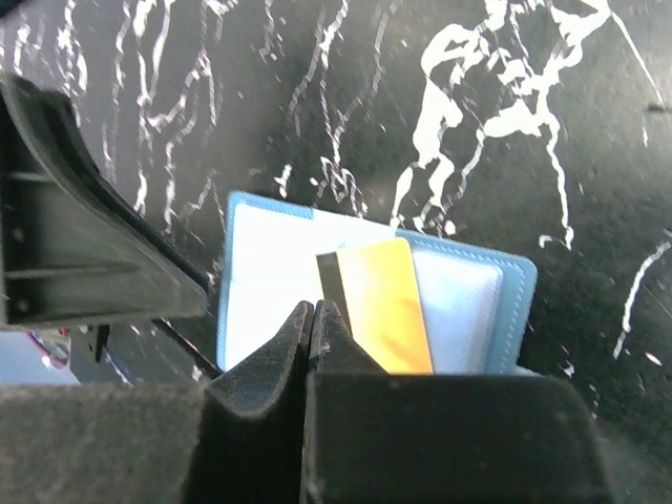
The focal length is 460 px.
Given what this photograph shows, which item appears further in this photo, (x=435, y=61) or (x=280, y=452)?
(x=435, y=61)

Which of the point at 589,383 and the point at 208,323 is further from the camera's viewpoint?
the point at 208,323

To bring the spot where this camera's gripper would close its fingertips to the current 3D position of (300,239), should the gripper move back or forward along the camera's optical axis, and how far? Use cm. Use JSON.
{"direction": "forward", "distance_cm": 7.3}

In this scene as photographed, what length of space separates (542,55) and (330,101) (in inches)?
3.57

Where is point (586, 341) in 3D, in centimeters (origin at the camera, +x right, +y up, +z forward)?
(8.5, -3.1, 15.4)

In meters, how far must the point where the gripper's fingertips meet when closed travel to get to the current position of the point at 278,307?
0.09

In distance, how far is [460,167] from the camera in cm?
17.3

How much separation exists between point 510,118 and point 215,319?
202 millimetres

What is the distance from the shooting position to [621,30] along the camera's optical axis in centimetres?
13.7

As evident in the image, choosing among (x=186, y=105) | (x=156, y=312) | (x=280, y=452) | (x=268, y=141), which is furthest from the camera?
(x=186, y=105)

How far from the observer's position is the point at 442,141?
6.95 inches

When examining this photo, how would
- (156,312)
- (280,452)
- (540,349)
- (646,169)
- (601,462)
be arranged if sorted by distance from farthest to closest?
1. (156,312)
2. (540,349)
3. (646,169)
4. (280,452)
5. (601,462)

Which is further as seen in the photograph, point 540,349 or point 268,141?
point 268,141

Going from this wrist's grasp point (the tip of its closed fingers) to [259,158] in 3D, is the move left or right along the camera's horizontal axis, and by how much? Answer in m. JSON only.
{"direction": "left", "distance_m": 0.033}

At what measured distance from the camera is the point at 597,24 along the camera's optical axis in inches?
5.54

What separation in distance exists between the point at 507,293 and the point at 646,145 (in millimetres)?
64

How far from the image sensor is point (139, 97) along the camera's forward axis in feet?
0.99

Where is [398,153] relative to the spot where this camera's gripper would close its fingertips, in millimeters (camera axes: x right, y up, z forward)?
(33, 60, 40)

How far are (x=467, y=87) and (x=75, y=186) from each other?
0.16 metres

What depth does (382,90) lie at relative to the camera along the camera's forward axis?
0.19m

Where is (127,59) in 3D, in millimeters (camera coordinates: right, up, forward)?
(-140, 129, 304)

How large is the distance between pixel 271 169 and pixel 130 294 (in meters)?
0.09

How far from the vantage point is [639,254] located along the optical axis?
141 mm

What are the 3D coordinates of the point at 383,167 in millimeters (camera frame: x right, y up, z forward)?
(20, 36, 194)

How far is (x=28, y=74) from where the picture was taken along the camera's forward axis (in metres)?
0.41

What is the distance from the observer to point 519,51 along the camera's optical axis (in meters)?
0.16

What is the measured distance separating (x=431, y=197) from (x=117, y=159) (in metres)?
0.25
